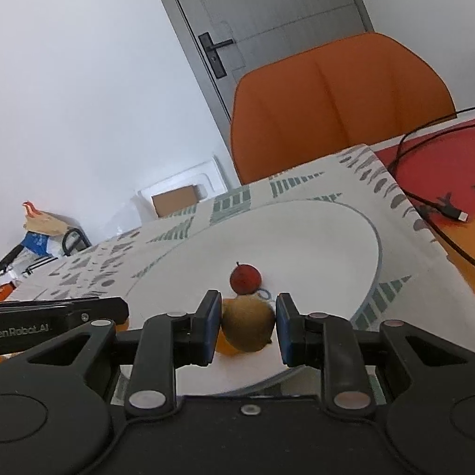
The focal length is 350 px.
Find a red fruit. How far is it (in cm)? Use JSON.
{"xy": [244, 277], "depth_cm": 26.7}
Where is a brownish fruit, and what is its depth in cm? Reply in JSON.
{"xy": [247, 317], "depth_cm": 11.7}
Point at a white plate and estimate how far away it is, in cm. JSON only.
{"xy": [317, 252], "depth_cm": 26.7}
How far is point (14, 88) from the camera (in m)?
1.555
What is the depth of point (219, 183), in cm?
174.5
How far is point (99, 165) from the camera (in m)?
1.745
